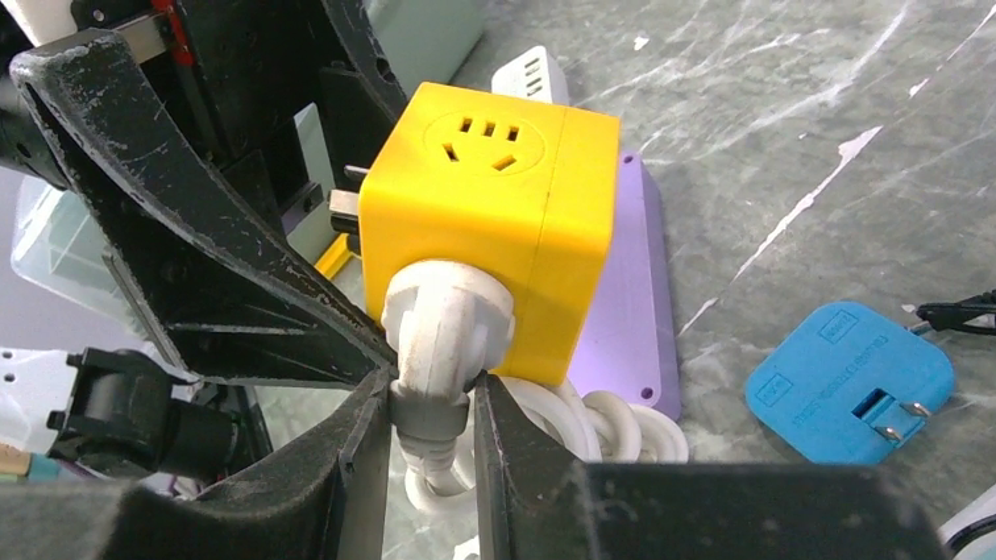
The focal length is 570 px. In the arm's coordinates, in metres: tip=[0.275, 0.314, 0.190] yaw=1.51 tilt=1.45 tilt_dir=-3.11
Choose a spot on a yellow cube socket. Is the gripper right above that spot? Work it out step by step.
Yellow cube socket: pixel (490, 181)
Going straight down, the gripper lands at: (678, 508)
Error right in the picture ≈ 0.033 m, ignoring height (the point only appears left of the landing spot because of the viewpoint)
Error up in the picture ≈ 0.035 m
Picture right, in the arm's axes = (cos(yaw), sin(yaw)) = (cos(1.51), sin(1.51)) = (0.061, 0.998)
Picture up, in the arm's axes = (-sin(yaw), cos(yaw)) = (-0.998, 0.061)
Move = error right · picture right + error up · picture up = 0.033 · (0.061, 0.998) + 0.035 · (-0.998, 0.061) = (-0.033, 0.035) m
Goal = tip + move = (0.275, 0.314) + (-0.033, 0.035) = (0.242, 0.349) m
Length of the move = √((-0.033)² + 0.035²) = 0.048 m
Lined up (within 0.02 m)? 0.048 ≥ 0.02, so no
